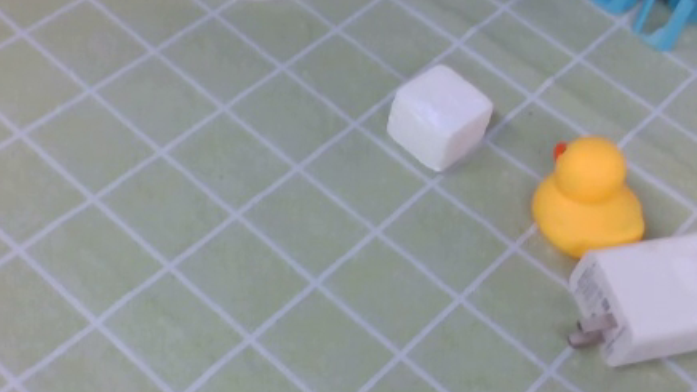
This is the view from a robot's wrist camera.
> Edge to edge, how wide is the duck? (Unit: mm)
42 mm
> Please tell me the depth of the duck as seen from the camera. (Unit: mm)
428 mm
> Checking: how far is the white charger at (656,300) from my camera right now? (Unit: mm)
399 mm
